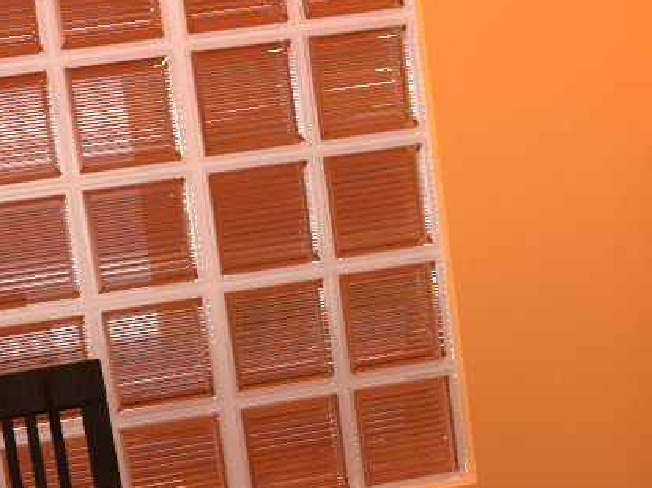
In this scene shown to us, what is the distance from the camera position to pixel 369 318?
2119mm

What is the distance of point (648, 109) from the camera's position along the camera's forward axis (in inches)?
86.9

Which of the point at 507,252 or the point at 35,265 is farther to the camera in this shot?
the point at 507,252

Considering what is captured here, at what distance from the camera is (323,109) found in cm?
209

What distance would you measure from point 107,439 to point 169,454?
0.56 m

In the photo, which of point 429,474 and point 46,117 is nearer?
point 46,117

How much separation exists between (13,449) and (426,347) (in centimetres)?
82

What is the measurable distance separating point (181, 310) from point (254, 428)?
21 centimetres

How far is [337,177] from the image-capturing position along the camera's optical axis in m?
2.10

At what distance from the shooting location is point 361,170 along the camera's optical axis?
2.11 metres

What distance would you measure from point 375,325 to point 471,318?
0.15 meters

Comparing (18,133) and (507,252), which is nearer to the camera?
(18,133)

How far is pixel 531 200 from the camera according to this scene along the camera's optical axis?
2.16 meters

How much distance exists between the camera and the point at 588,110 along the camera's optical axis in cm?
218

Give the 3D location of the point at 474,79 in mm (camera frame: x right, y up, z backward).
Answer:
(218, 241, -2137)

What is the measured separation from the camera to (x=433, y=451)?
2148 millimetres

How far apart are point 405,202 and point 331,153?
0.14 meters

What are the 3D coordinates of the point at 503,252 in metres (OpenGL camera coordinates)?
(0.27, -0.02, -2.15)

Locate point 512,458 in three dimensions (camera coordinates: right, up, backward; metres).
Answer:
(0.29, -0.33, -2.16)

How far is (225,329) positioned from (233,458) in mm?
197

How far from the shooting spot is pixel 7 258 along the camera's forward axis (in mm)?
1985
